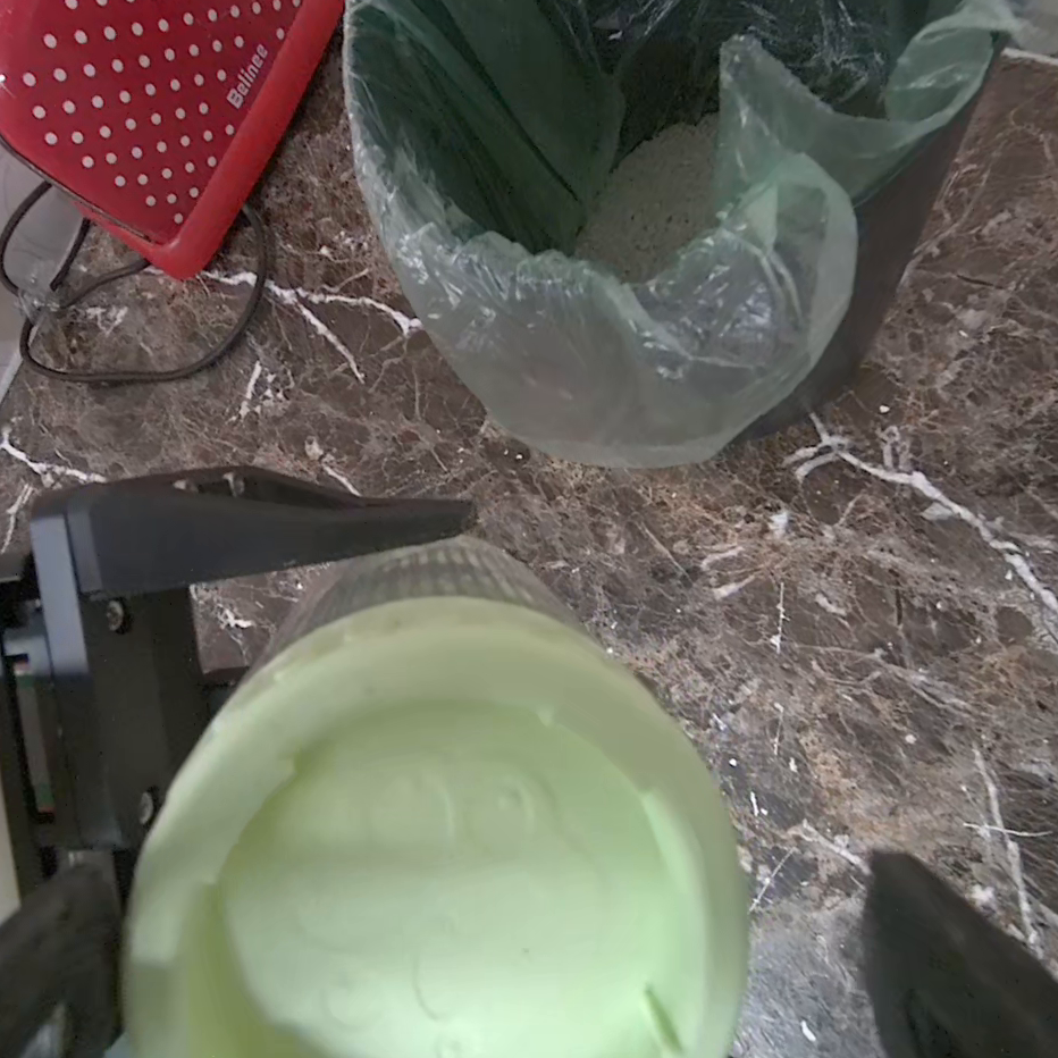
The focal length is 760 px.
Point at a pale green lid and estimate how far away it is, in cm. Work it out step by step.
Pixel: (436, 950)
Edge pixels: (136, 874), (740, 874)
Size in the image = 740 − 136 = 604 px
Physical size ≈ 7.2 cm
Distance from the camera = focal length × physical size ÷ size in the image = 760 × 7.2 ÷ 604 = 9.1 cm
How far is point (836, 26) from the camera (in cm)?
33.6
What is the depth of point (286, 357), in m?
0.547
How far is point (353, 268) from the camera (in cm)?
53.8
